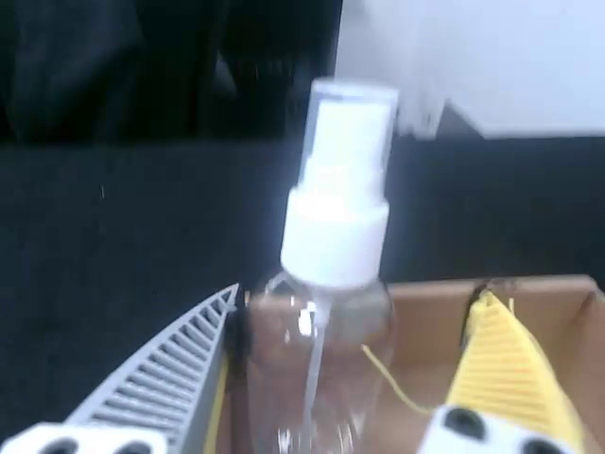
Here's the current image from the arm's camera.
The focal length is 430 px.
> What's farther from the viewpoint: the spot at (409, 112) or the spot at (566, 355)? Tell me briefly.
Probably the spot at (409, 112).
> What distance separates the spot at (487, 199) from the camera in centimeters? Round it. Tell me briefly.
About 34 cm from the camera.
> Looking at this photo, what's the depth of the spot at (386, 21) in centimeters? Round it. Answer in a sentence.
I'd estimate 145 cm.
> Has the spot at (159, 171) got more than 70 cm of space between it and the camera? Reply YES or NO.
NO
> Is the spot at (234, 216) farther from the camera than the spot at (192, 357), or is it the other way around? Answer in a sentence.
That's the spot at (234, 216).
